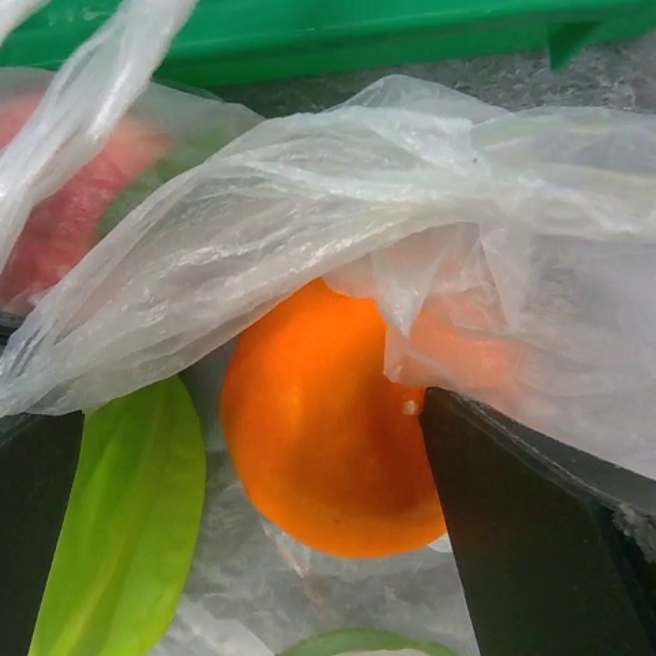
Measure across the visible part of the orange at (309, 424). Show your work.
True span ≈ 4.8 cm
Edge pixels: (227, 438), (420, 407)
Apparent span = √((420 − 227)² + (438 − 407)²) = 195 px
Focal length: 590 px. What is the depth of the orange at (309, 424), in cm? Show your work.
Depth = focal length × true span / apparent span = 590 × 4.8 / 195 = 14.5 cm
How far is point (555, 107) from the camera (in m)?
0.186
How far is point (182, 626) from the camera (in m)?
0.208
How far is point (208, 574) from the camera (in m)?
0.206
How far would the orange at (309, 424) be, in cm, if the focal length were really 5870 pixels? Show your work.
Depth = focal length × true span / apparent span = 5870 × 4.8 / 195 = 144.5 cm
